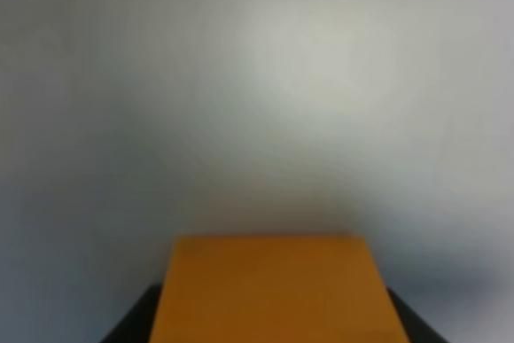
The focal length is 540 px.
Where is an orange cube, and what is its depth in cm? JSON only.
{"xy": [278, 309], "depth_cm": 9.6}
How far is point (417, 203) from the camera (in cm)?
11.9
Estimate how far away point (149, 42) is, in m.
0.102
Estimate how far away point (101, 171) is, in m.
0.111
